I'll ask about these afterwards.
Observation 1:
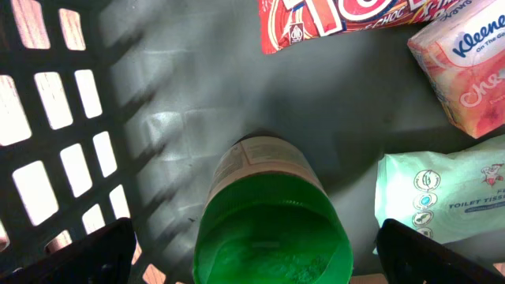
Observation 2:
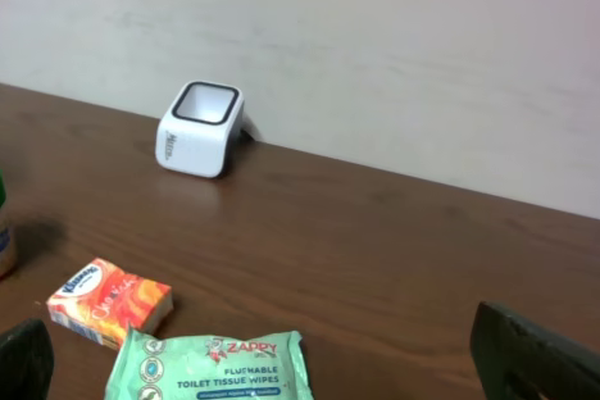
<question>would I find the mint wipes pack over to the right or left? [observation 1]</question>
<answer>Right</answer>
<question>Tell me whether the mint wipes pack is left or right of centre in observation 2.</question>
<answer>Left</answer>
